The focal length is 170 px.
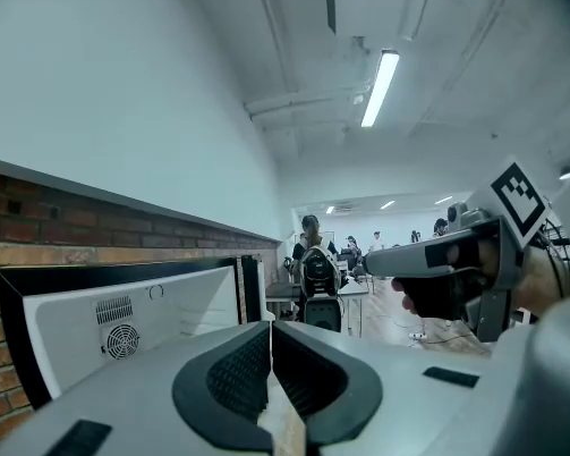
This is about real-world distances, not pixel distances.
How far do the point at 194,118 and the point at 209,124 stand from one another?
0.155m

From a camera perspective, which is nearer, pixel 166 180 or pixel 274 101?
pixel 166 180

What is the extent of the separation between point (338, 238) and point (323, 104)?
3.618 meters

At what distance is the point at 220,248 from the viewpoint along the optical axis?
3.772 feet

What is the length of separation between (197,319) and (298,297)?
1.572 m

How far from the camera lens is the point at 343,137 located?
9.099 ft

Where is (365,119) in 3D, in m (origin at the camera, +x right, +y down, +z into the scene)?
(1.098, -1.466, 2.050)

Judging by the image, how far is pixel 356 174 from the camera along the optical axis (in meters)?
3.084

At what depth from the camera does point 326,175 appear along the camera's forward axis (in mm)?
3154

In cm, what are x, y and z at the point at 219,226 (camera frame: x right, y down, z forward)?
(-40.1, -1.4, 100.3)

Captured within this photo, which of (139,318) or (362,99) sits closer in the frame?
(139,318)

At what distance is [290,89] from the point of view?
1.780 metres

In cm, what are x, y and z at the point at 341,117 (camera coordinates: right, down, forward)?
(85.1, -163.4, 229.0)

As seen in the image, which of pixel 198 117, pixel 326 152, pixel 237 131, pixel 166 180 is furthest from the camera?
pixel 326 152

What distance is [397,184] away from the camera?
2.986 m

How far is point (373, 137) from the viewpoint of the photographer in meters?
3.057

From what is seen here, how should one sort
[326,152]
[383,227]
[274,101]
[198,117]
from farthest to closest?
1. [383,227]
2. [326,152]
3. [274,101]
4. [198,117]

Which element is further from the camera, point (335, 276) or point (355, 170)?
point (355, 170)

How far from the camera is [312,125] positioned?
2.359 meters

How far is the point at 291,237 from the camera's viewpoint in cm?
327.5

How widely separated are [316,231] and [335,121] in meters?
1.842

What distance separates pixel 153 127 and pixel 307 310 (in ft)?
5.143

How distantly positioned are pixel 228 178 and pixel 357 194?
2.640m
